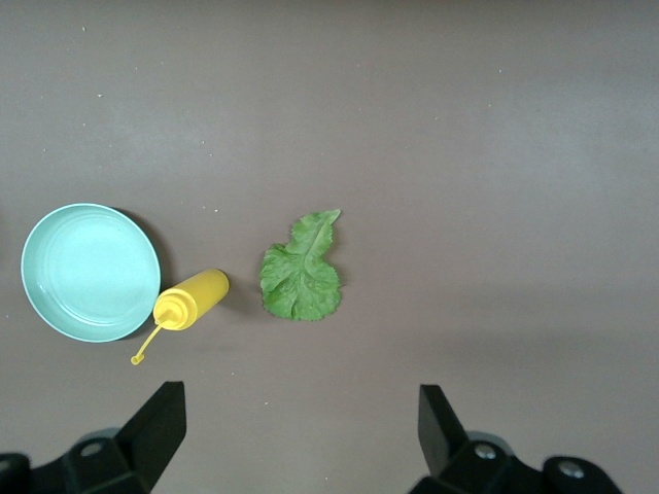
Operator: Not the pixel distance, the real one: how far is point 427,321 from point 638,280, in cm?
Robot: Roughly 29.9 cm.
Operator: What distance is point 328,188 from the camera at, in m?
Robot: About 0.551 m from the camera.
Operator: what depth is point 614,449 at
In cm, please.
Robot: Estimated at 58.4 cm.
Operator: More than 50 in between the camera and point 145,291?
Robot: no
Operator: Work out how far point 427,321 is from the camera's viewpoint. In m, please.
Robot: I'd estimate 0.570 m.
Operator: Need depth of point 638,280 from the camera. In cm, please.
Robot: Depth: 55.1 cm.
